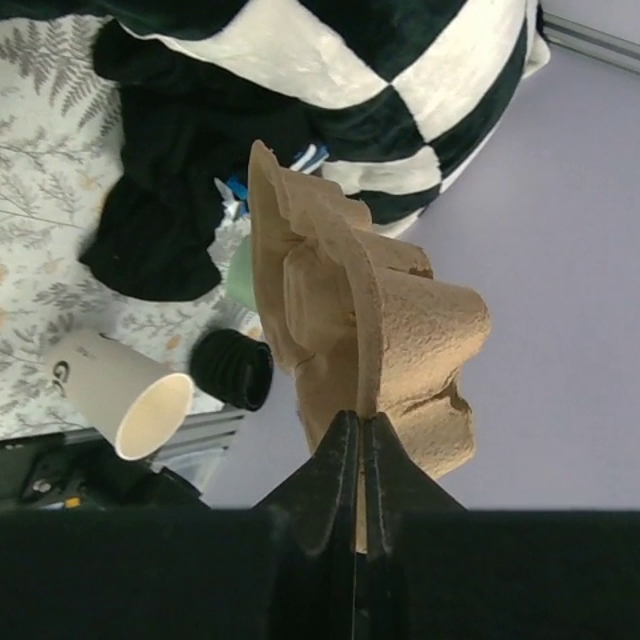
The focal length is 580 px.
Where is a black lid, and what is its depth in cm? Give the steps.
Location: (232, 368)
Edge pixels: (191, 349), (271, 385)
Apparent size = √((271 − 191)² + (385 − 349)²) = 88 px
Real size ≈ 11.1 cm
Distance from the camera = focal length × real size / apparent size = 580 × 11.1 / 88 = 73.2 cm
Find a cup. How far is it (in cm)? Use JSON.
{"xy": [123, 394], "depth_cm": 47.3}
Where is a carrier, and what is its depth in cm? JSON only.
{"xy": [363, 314], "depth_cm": 14.3}
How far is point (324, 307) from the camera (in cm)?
17.0
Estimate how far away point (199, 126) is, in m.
0.463
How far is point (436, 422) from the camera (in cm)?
16.6
